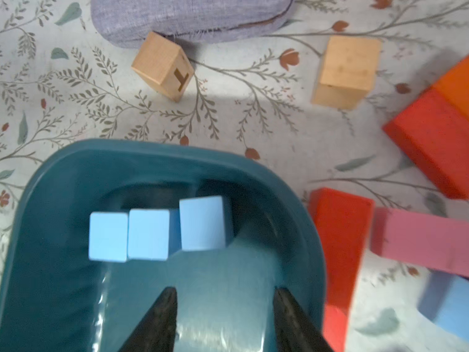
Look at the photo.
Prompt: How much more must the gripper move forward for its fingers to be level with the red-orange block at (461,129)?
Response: The red-orange block at (461,129) is 62 millimetres ahead.

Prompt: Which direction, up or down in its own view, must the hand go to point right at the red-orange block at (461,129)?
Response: Shift up, then it points at the red-orange block at (461,129).

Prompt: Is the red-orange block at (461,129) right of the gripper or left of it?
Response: Right, as far as I can tell.

